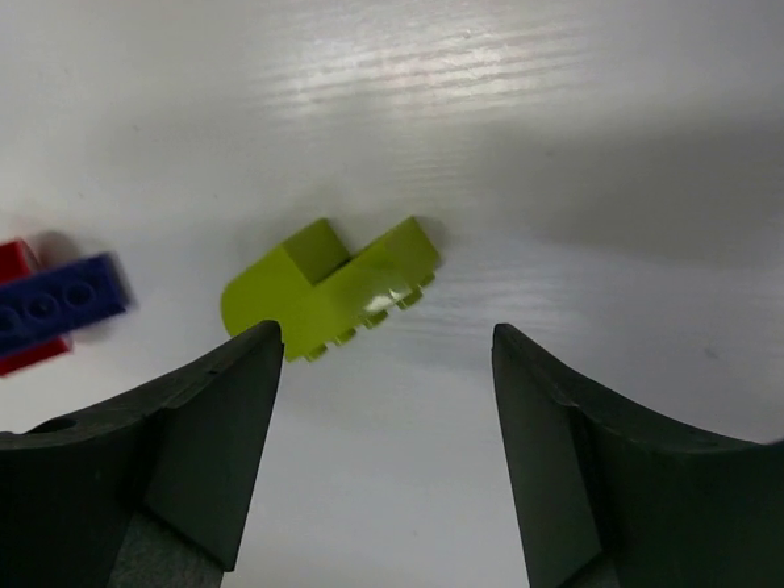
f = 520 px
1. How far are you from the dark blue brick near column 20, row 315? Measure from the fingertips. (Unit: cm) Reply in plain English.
The distance from the fingertips to the dark blue brick near column 20, row 315 is 19.1 cm.
